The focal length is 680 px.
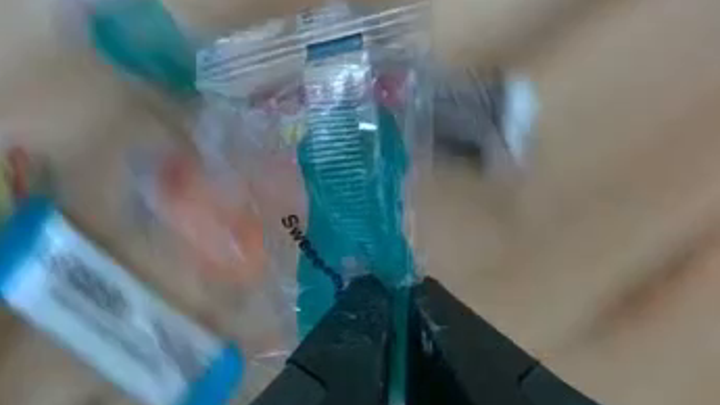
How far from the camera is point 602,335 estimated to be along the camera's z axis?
267mm

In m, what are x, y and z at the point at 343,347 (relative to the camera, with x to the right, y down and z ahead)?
(-0.002, 0.017, 0.078)

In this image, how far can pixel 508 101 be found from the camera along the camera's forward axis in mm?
239

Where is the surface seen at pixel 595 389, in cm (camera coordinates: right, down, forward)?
(9.3, 7.4, 27.0)

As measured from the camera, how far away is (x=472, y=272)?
0.834ft

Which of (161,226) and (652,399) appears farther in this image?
(652,399)

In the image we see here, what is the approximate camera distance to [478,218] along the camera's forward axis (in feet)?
0.823

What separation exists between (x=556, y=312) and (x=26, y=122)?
7.98 inches

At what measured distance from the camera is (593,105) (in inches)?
9.91

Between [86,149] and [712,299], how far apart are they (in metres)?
0.244

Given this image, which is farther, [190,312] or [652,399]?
[652,399]

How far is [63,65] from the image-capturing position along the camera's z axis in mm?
218

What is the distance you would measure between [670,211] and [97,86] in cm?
21.6

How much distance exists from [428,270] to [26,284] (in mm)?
137

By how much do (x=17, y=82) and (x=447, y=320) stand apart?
0.611ft

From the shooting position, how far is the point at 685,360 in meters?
0.275

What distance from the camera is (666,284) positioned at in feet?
0.881

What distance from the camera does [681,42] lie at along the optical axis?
0.832 feet

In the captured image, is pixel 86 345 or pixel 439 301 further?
pixel 86 345

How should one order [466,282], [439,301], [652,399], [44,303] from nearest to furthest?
[439,301] < [44,303] < [466,282] < [652,399]

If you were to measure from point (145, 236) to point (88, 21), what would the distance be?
7.3cm

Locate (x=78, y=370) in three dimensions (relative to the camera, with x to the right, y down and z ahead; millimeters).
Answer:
(-99, 59, 234)

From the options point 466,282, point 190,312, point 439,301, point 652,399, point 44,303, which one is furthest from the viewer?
point 652,399
